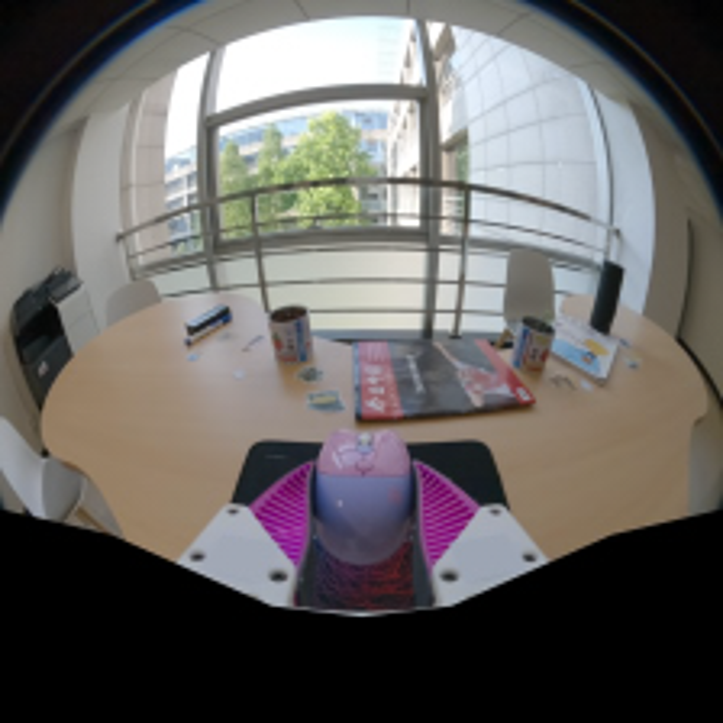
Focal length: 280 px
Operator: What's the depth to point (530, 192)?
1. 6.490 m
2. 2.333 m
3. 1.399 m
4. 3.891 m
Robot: 3
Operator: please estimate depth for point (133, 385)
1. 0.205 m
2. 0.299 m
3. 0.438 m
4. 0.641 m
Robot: 3
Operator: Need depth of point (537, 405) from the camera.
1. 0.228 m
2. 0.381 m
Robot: 2
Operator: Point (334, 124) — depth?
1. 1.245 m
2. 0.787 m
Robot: 1
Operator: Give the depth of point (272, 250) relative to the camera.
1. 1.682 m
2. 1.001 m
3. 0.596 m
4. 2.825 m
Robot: 1
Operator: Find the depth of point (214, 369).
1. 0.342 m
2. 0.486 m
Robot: 2
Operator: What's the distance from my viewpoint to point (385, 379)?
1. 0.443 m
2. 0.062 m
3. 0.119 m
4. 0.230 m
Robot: 1
